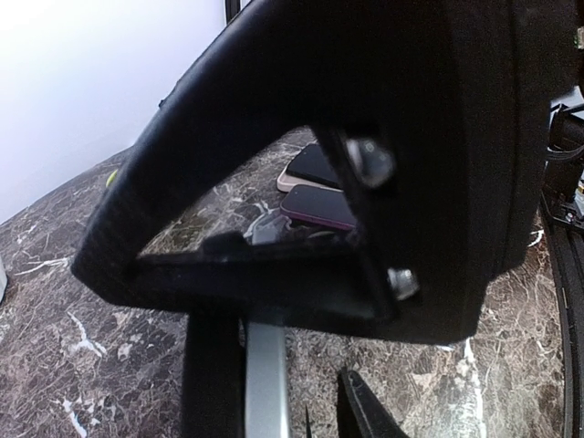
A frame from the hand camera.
Q: How far ahead of your fingertips is the black phone near x=311, y=166, counting only the way the gripper faces? Use cm. Digits only.
A: 34.1
Q: Left or right of the claw is the black phone near x=311, y=166?
A: right
